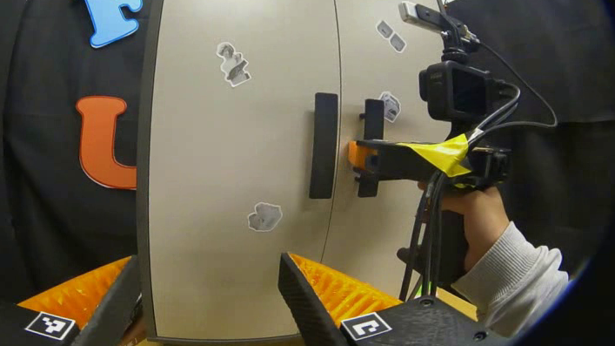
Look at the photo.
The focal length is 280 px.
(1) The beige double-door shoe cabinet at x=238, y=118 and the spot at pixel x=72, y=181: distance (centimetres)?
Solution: roughly 59.8 centimeters
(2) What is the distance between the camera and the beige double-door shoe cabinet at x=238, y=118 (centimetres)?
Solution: Somewhere near 31.8 centimeters.
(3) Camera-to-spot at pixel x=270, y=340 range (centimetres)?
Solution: Somewhere near 41.6 centimeters.
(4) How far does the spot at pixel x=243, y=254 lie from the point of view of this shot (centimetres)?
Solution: The depth is 35.9 centimeters.
